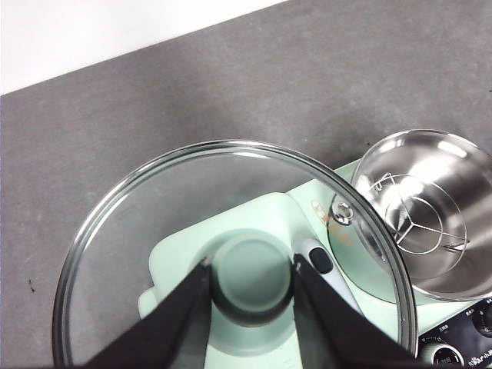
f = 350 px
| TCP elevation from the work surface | 300 millimetres |
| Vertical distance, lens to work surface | 425 millimetres |
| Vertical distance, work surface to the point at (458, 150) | 128 millimetres |
